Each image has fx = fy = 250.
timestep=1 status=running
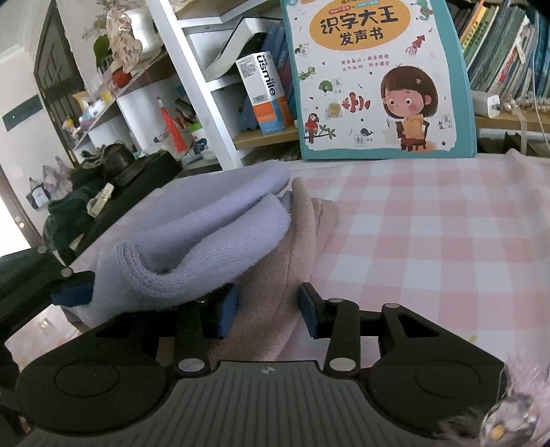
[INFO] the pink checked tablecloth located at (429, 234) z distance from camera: 16.8 cm
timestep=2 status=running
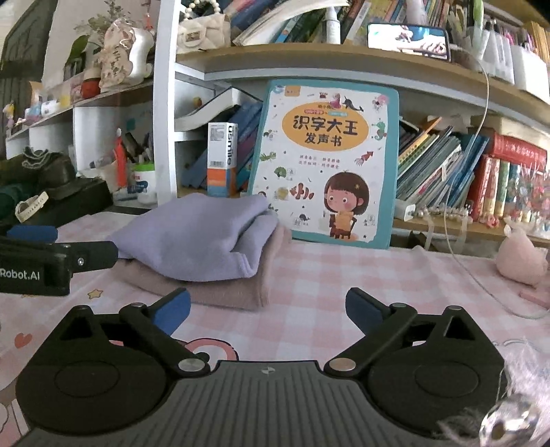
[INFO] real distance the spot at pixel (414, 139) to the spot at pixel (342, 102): 15.0 cm
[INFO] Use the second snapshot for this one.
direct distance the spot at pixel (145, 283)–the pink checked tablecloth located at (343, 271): 23.9 cm
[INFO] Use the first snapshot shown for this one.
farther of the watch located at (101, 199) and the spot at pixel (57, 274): The watch located at (101, 199)
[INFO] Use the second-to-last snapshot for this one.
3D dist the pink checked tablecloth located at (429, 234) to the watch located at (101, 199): 61.8 cm
